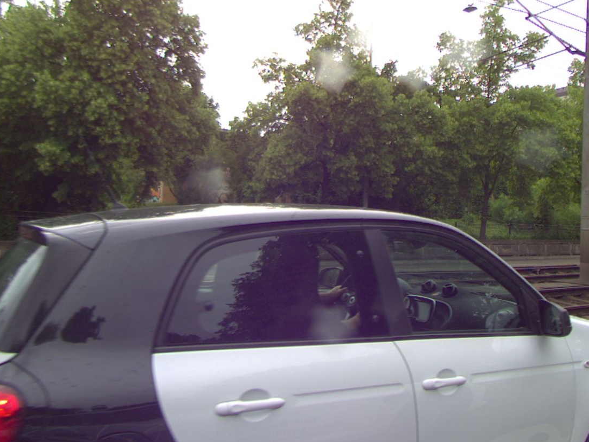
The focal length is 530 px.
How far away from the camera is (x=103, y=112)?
1669 cm

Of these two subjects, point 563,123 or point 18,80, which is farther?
point 563,123

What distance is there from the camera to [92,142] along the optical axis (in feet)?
59.3

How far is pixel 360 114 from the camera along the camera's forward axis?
2470 centimetres

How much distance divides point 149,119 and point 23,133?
4.59 m

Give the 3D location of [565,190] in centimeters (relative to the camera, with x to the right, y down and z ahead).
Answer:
(1898, -206, 3734)

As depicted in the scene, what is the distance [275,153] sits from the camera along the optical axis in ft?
69.2

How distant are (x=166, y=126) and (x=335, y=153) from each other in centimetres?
720

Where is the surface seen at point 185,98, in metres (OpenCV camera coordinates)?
(-4.44, -4.75, 21.47)

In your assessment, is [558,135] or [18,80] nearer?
[18,80]

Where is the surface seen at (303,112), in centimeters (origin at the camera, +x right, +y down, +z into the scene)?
(37, -449, 2278)

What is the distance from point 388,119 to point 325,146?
3338mm

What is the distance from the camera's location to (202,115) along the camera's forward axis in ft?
72.5

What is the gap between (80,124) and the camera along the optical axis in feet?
55.9

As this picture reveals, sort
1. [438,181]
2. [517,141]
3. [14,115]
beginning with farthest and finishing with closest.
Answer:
[438,181] > [517,141] > [14,115]

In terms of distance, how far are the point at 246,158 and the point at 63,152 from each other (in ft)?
32.9

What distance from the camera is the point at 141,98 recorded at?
17.2 meters

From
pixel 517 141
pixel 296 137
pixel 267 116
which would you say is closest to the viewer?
pixel 296 137

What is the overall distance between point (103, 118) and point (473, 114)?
59.8 ft

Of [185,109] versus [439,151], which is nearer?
[185,109]

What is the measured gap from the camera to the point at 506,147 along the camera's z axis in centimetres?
2603

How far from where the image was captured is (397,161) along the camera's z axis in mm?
27637

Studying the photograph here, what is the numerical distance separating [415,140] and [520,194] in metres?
8.02
